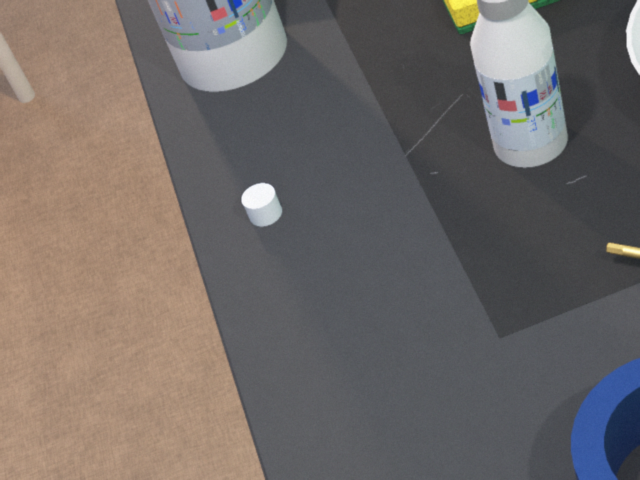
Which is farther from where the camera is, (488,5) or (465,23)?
(465,23)

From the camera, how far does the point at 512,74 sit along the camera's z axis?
76.6 cm

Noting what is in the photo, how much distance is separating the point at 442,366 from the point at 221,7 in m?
0.330

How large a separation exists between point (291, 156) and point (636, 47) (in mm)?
245

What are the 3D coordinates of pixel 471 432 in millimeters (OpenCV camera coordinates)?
(83, 106, 697)

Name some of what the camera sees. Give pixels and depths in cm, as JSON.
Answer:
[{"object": "cap", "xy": [262, 204], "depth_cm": 83.8}]

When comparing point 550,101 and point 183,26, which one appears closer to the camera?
point 550,101

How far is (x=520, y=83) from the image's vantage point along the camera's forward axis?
0.771 m

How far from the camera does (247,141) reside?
914 mm

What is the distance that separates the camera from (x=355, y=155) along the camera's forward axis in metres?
0.874

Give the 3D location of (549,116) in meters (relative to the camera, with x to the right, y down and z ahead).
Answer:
(0.144, -0.078, 0.797)

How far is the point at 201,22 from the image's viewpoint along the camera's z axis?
915 millimetres

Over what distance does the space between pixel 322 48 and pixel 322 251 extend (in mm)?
211

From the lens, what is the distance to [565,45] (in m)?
0.893

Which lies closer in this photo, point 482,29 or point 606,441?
point 606,441

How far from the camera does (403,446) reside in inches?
27.66

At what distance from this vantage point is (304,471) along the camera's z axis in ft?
2.325

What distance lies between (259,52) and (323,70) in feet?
0.164
